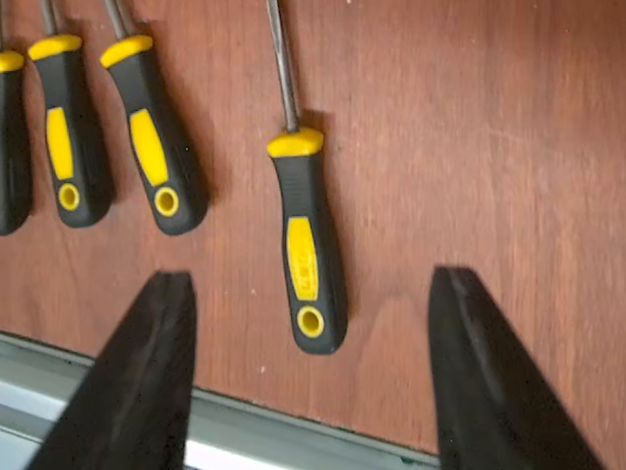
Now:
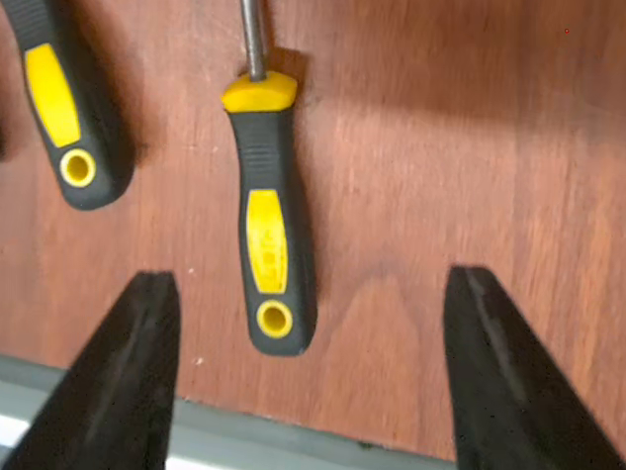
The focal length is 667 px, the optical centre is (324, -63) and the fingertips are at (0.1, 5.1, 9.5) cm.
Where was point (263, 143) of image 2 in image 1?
[297, 181]
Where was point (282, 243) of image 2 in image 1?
[313, 260]
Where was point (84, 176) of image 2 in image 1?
[171, 208]
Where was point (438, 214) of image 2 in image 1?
[438, 242]
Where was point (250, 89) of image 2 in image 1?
[287, 139]
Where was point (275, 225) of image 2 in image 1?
[308, 244]
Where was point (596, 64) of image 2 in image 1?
[547, 115]
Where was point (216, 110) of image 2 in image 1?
[265, 158]
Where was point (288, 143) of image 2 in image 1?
[318, 182]
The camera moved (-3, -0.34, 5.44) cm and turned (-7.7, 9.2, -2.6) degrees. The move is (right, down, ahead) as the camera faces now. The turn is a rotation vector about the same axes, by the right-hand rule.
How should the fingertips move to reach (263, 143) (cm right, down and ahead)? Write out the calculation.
Match in image 1: (297, 181)
Lens distortion: small
Without the rotation = (297, 181) rotated by (7.7, -9.2, 2.6) degrees = (182, 83)
Parallax in x = 182 - 263 = -81 px
Pixels from centre = 182 - 324 = -142 px
Depth = (focal length · move right - pixels from centre · move ahead) / parallax = (667 · (-3) - (-142) · 5.44) / (-81) = (-2001 - (-772.48)) / (-81) = -1228.52 / (-81) = 15.2 cm
Right of the camera ≈ -1.4 cm
Down from the camera ≈ 4.4 cm
Offset = (right, down, depth) - fingertips = (-1.4, 4.4, 15.2) - (0.1, 5.1, 9.5) = (-1.5, -0.7, 5.7) cm
Between the fingers? no
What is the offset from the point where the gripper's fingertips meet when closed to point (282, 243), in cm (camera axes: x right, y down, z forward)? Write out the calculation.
Match in image 1: (313, 260)
Lens distortion: small
Without the rotation = (313, 260) rotated by (7.7, -9.2, 2.6) degrees = (196, 157)
Parallax in x = 196 - 282 = -86 px
Pixels from centre = 196 - 324 = -128 px
Depth = (focal length · move right - pixels from centre · move ahead) / parallax = (667 · (-3) - (-128) · 5.44) / (-86) = (-2001 - (-696.32)) / (-86) = -1304.68 / (-86) = 15.2 cm
Right of the camera ≈ -0.9 cm
Down from the camera ≈ 6.5 cm
Offset = (right, down, depth) - fingertips = (-0.9, 6.5, 15.2) - (0.1, 5.1, 9.5) = (-1.0, 1.4, 5.7) cm
Between the fingers? no
